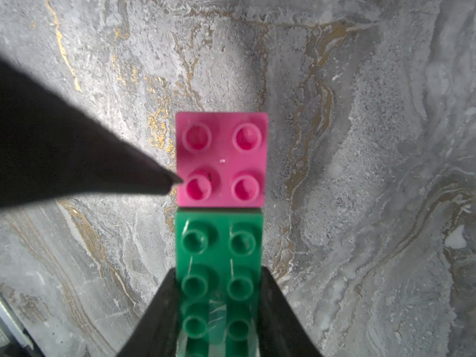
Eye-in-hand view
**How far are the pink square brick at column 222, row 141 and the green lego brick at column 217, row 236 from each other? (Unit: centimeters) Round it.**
The vector from the pink square brick at column 222, row 141 to the green lego brick at column 217, row 236 has a length of 3 cm.

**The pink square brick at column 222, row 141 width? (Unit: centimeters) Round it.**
From the image, the width of the pink square brick at column 222, row 141 is estimated at 3 cm.

